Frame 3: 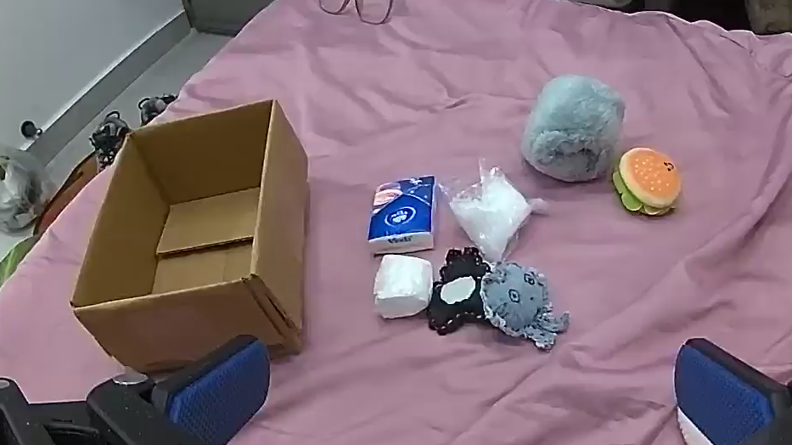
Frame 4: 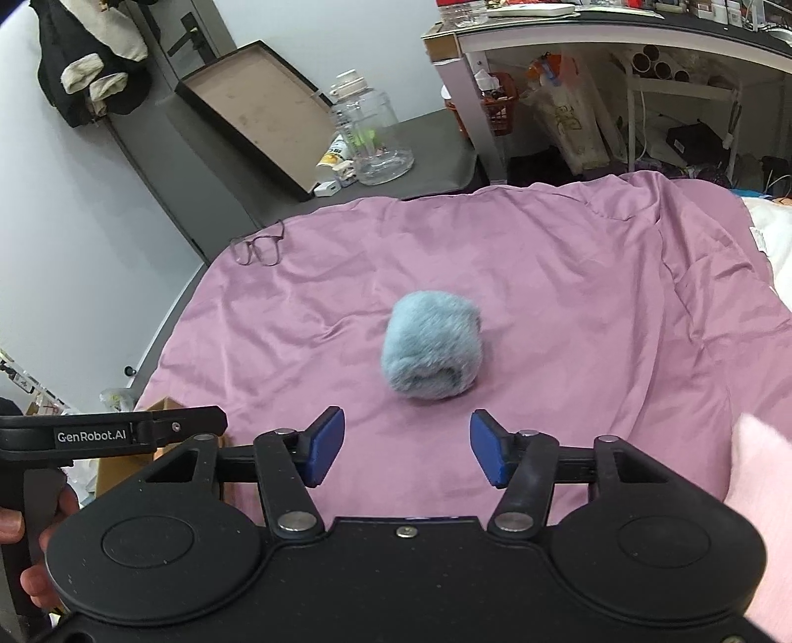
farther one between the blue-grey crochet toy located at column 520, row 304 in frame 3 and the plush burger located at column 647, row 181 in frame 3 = the plush burger
